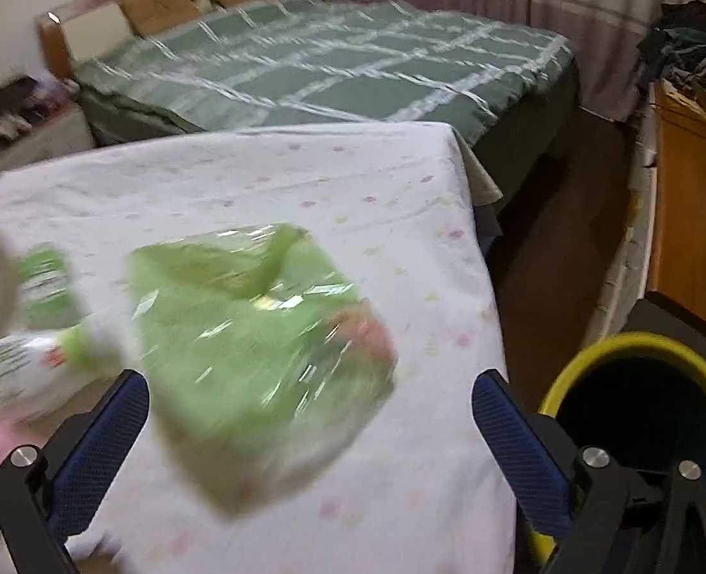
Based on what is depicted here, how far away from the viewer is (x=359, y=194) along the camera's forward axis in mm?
318

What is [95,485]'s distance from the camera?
2.57 inches

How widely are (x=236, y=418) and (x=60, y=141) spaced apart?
206.8 centimetres

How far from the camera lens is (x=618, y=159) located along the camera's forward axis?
188.5cm

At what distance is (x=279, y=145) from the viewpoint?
36.0 cm

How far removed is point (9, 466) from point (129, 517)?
0.143m

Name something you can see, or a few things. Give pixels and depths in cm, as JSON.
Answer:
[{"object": "green checked quilt", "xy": [332, 65], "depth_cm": 113.3}]

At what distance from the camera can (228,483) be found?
0.565ft

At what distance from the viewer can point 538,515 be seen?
0.069 meters

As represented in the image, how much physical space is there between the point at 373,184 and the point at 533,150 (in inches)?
48.55

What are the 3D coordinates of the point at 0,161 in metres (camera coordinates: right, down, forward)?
(-1.682, -0.592, 1.234)

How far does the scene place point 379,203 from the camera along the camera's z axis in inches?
12.15

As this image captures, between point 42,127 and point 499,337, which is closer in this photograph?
point 499,337

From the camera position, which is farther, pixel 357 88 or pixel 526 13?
pixel 526 13

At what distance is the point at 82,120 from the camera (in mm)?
1520

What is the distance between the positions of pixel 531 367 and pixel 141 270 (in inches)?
45.41

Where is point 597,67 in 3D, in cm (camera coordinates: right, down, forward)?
(175.0, -145.2, 200.3)

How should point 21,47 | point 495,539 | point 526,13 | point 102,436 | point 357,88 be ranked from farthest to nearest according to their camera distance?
point 526,13 → point 21,47 → point 357,88 → point 495,539 → point 102,436
